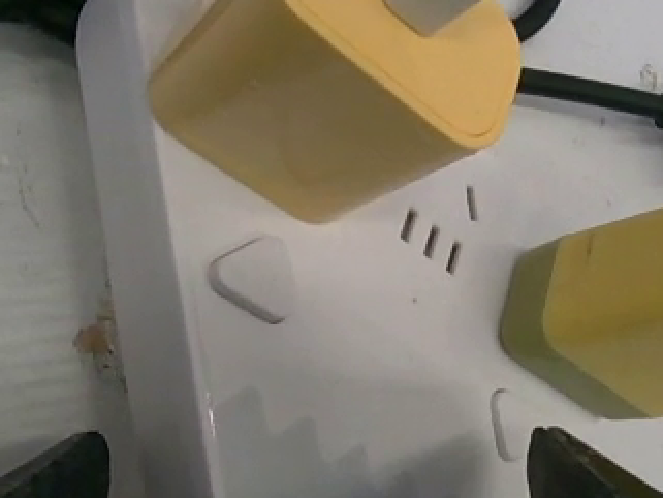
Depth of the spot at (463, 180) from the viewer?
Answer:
~165 mm.
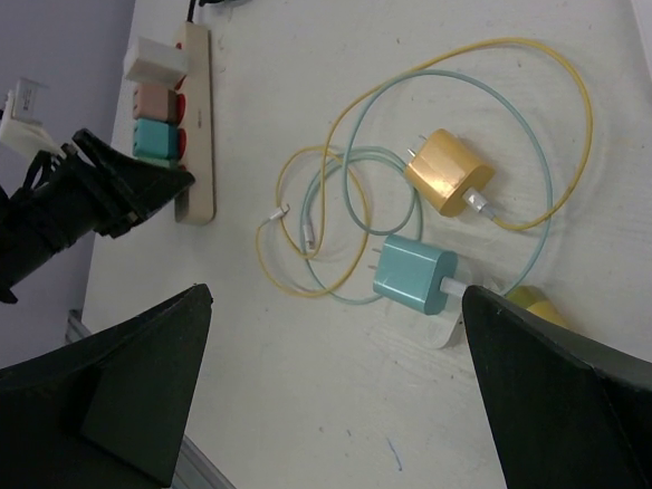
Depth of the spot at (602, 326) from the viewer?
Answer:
~235 mm.
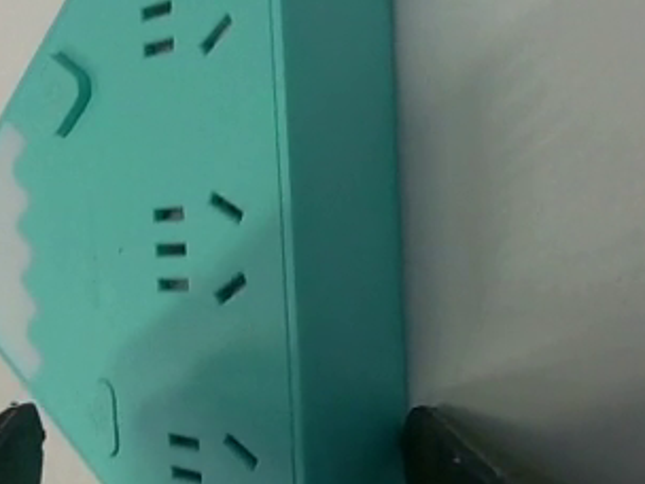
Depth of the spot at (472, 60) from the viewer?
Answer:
~141 mm.
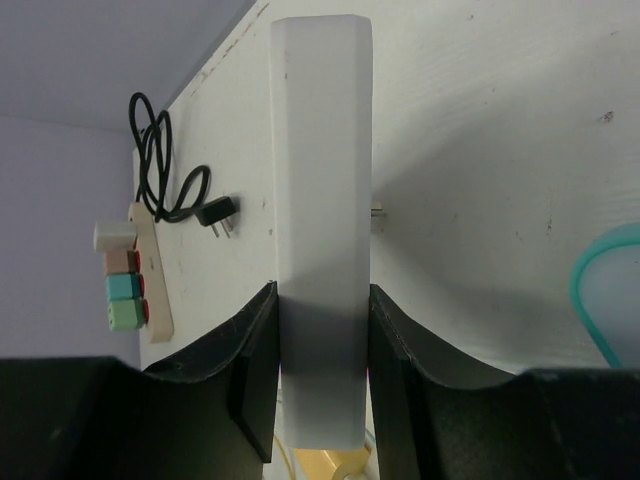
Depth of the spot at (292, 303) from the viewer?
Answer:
~128 mm.
